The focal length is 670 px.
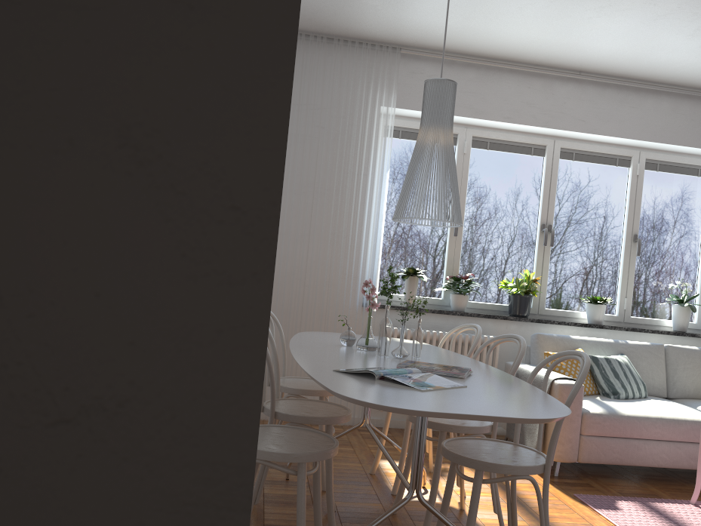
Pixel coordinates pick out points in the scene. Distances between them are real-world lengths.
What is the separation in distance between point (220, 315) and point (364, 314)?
15.5 feet

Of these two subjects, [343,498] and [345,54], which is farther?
[345,54]

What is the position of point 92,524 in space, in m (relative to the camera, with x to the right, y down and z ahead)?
(-0.12, 0.13, 0.32)

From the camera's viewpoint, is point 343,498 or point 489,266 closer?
point 343,498

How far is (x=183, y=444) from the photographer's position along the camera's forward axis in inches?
12.8

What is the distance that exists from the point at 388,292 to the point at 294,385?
0.89m

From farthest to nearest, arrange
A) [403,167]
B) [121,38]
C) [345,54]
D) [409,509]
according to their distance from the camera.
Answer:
1. [403,167]
2. [345,54]
3. [409,509]
4. [121,38]

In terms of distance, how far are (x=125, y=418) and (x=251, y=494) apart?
72 millimetres

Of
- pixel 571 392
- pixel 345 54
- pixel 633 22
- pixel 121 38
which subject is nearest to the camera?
pixel 121 38

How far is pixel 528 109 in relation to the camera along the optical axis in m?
5.29

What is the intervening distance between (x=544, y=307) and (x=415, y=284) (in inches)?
46.4

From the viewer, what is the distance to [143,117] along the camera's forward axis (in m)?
0.32

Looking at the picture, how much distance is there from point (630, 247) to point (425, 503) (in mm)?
3989

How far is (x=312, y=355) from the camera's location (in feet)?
9.23

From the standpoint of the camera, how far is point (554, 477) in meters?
4.15

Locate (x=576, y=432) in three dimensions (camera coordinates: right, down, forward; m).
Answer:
(1.40, 1.05, 4.12)

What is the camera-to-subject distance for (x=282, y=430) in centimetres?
254

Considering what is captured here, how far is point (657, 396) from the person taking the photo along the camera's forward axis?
4.99 m

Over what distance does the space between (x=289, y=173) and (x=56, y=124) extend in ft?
15.4

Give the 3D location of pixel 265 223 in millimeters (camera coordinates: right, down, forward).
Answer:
(-42, -19, 331)

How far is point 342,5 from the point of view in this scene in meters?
4.47

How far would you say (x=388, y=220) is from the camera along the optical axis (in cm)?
540

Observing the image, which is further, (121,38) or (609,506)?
(609,506)
